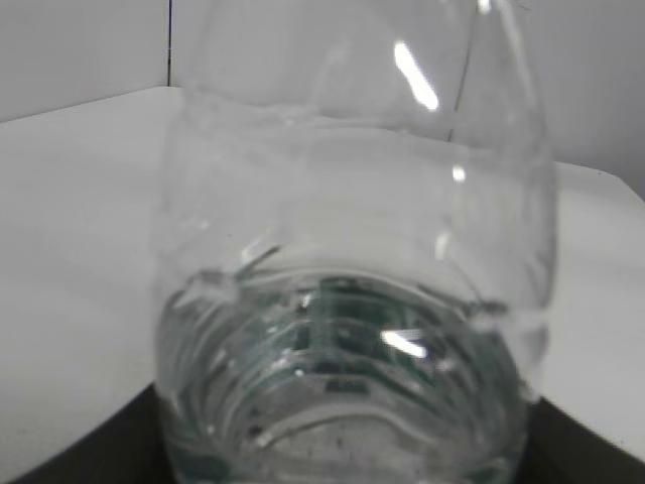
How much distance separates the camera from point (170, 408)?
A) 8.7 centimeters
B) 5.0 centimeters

A

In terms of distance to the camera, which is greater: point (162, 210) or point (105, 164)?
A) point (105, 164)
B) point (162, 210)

A

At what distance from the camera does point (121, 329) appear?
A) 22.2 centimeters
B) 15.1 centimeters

A

